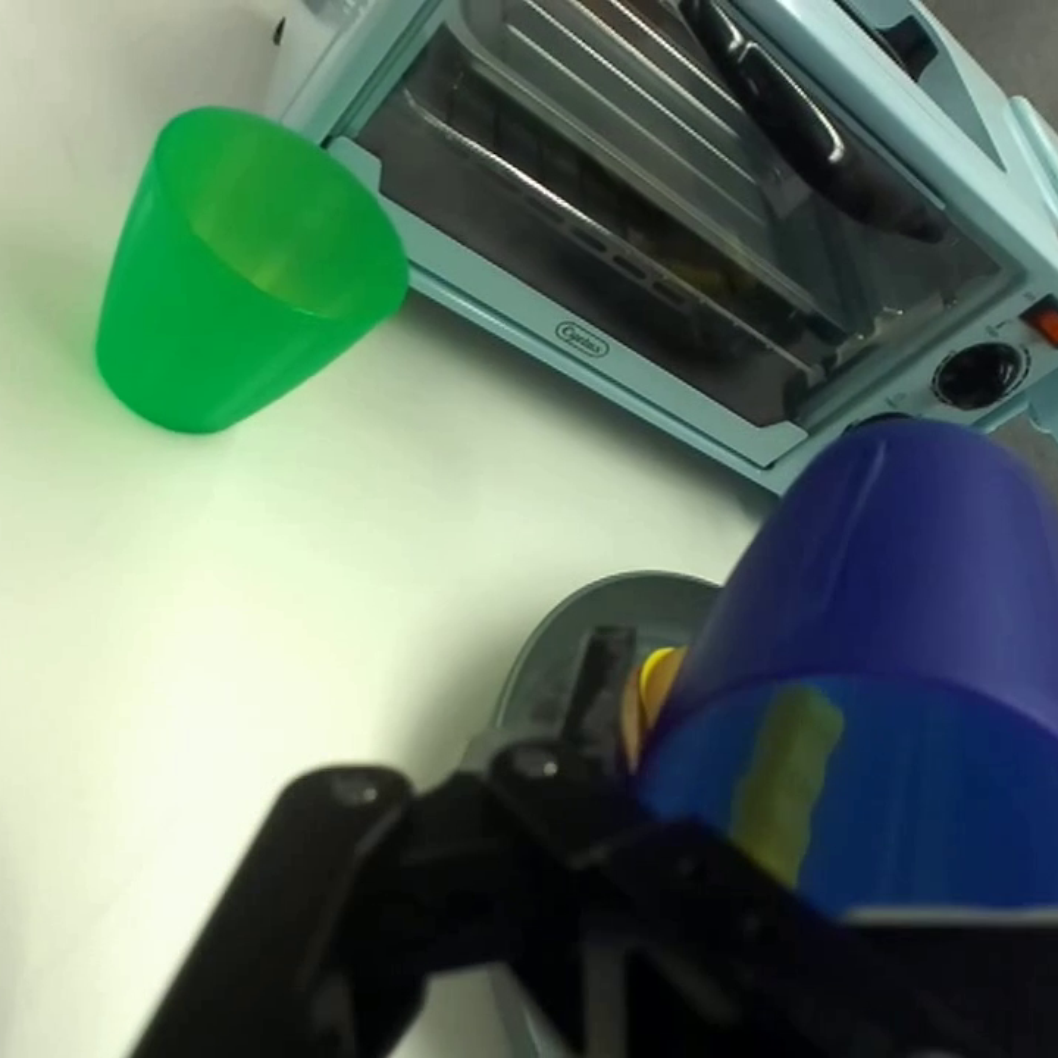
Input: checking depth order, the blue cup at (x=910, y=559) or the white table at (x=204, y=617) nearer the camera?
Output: It's the blue cup.
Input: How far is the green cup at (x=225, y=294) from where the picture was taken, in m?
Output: 0.299 m.
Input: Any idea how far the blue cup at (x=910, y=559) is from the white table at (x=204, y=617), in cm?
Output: Approximately 23.9 cm.
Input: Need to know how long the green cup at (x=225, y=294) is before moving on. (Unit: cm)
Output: Around 9.9 cm long.
